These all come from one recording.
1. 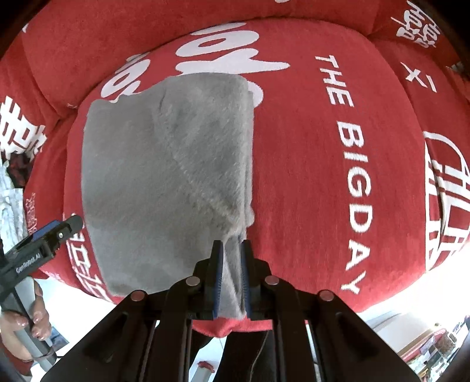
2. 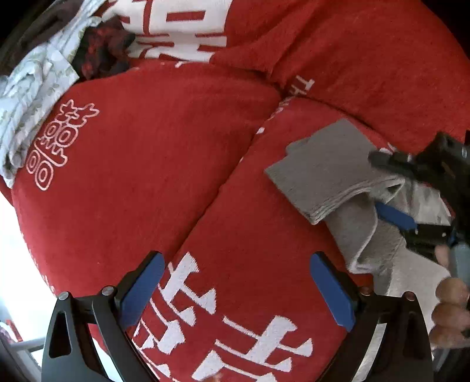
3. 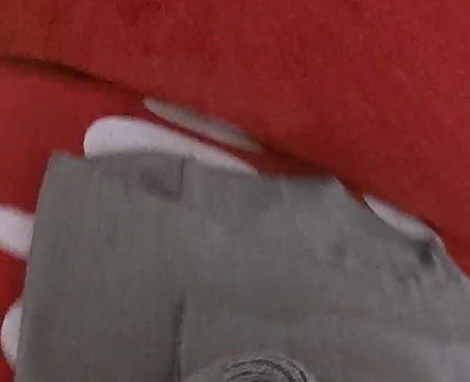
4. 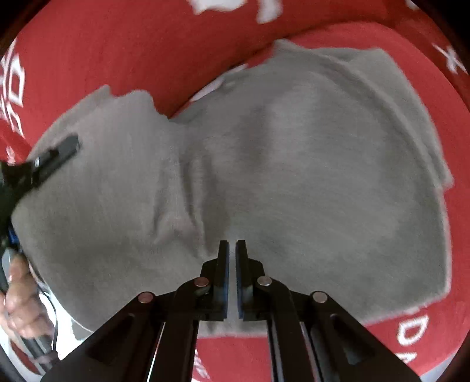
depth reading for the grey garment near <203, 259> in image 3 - 250 mm.
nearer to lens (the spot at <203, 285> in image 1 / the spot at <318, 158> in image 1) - The spot at <203, 285> in image 1.
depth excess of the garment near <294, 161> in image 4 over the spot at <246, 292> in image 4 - 84 mm.
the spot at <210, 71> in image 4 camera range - 189 mm.
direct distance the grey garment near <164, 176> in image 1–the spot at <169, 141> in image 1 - 35 mm.
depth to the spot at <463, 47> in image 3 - 234 mm.
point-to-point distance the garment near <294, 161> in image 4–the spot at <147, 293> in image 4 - 150 mm.
